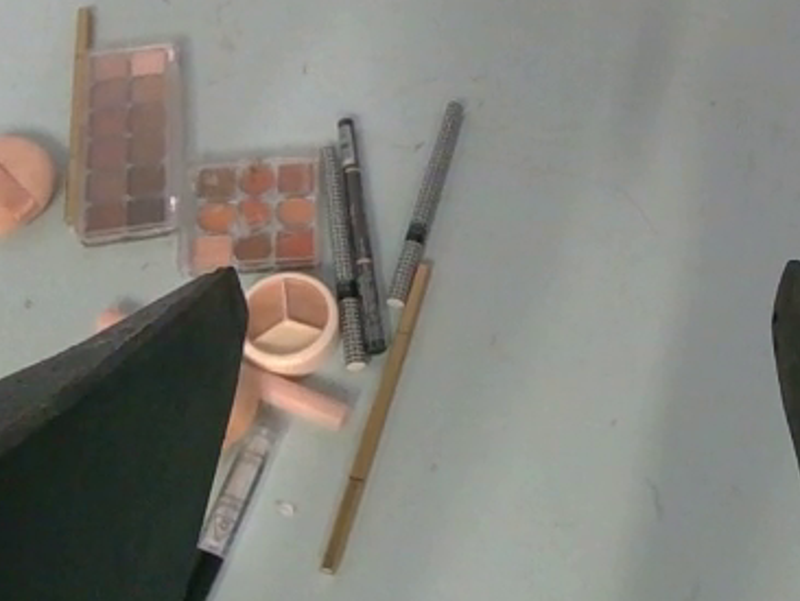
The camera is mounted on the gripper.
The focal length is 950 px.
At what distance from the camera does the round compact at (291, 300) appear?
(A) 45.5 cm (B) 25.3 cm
(A)
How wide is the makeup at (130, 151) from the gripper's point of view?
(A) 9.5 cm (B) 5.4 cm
(B)
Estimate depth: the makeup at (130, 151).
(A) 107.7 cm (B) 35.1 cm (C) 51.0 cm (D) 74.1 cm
(C)
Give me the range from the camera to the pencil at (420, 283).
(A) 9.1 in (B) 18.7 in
(B)
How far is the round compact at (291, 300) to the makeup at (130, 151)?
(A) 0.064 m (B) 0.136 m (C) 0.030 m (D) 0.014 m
(B)
